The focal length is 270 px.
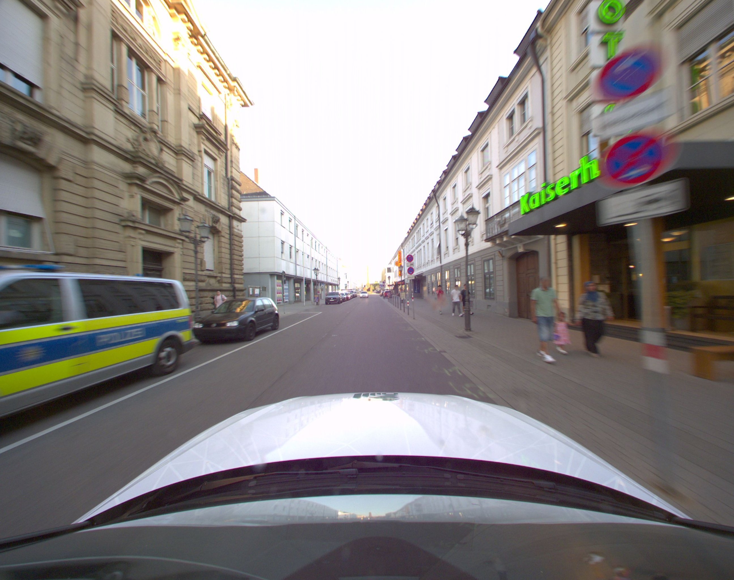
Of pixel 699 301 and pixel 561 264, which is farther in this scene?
pixel 561 264

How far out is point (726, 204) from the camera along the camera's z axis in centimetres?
645

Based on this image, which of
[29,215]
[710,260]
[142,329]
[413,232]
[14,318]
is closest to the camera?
[14,318]

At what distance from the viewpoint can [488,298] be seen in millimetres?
16800

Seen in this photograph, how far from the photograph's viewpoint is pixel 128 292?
4.66m

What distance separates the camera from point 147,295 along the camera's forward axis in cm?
501

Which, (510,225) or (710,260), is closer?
(710,260)

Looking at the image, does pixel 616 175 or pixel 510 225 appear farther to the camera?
pixel 510 225

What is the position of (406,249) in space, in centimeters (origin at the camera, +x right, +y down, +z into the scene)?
(692, -769, 5576)

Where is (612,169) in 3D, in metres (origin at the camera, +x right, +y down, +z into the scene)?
(1.98, -0.96, 2.26)

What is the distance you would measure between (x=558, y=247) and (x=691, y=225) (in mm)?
3386

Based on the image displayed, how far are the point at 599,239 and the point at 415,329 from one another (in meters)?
7.30

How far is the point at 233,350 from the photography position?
763cm

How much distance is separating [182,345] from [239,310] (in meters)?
4.58

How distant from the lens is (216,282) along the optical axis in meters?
18.9

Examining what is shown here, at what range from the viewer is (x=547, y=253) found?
10826 mm

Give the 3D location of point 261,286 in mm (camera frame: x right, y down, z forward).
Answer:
(-11771, -230, 29302)

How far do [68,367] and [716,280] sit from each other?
13.0m

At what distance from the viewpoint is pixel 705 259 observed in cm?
699

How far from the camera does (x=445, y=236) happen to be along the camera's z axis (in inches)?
1040

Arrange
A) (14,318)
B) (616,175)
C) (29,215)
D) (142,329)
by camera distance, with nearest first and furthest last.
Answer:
(616,175), (14,318), (142,329), (29,215)

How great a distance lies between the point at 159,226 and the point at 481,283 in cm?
1847

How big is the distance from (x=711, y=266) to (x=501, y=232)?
6.79 metres
